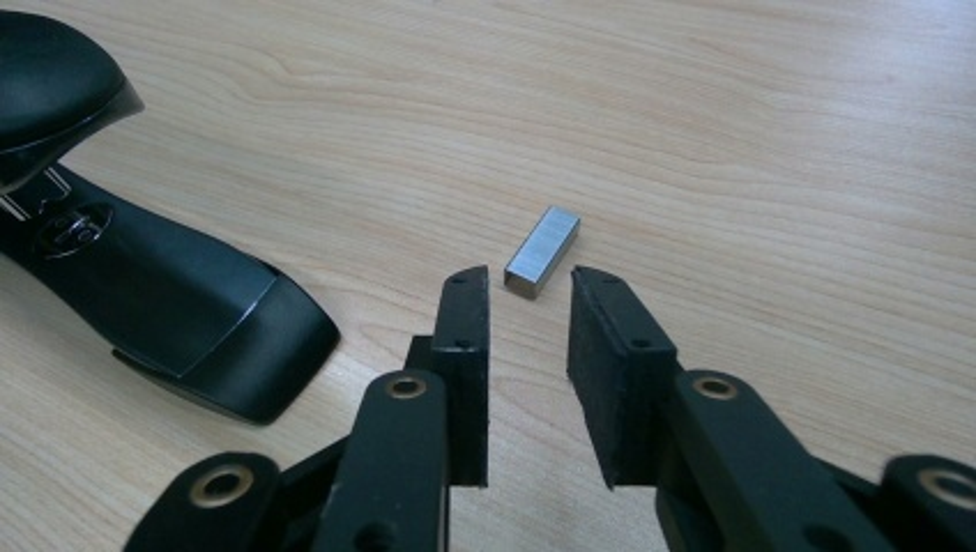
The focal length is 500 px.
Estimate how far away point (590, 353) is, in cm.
8.9
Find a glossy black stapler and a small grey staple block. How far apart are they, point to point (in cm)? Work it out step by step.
Glossy black stapler: at (208, 320), depth ≈ 15.9 cm
Small grey staple block: at (544, 247), depth ≈ 17.8 cm
Difference in the image plane ≈ 11.2 cm
Depth difference = 17.8 - 15.9 = 1.9 cm
Total distance = √(difference in the image plane² + depth difference²) = √(11.2² + 1.9²) = 11.4 cm
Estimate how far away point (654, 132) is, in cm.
22.7
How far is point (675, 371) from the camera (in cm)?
7.5
